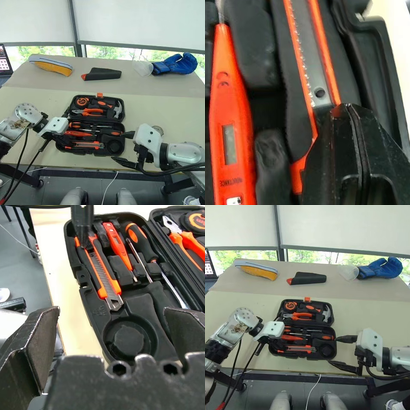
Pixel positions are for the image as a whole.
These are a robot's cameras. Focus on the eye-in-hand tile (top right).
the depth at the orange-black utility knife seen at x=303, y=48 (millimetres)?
106
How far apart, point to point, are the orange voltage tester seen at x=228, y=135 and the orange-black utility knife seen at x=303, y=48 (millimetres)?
50
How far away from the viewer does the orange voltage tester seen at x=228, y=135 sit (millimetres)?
97
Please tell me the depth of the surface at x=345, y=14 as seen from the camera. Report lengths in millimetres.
108
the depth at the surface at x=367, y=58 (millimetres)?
102
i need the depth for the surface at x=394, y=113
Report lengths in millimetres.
92
